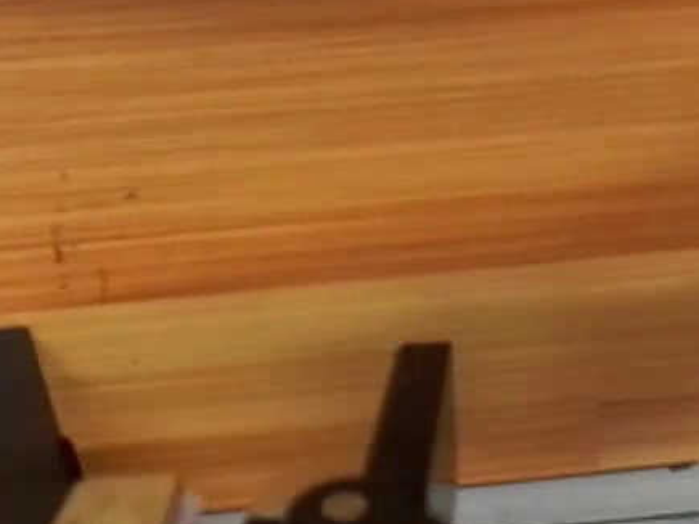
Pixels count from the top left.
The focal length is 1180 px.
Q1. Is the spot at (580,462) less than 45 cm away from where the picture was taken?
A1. yes

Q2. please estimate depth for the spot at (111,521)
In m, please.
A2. 0.113 m

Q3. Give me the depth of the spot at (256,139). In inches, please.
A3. 8.5 in

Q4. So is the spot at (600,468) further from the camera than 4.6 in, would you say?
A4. yes

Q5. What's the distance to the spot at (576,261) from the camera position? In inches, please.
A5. 8.7 in

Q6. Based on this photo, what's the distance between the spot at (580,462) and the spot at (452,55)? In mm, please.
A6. 94 mm

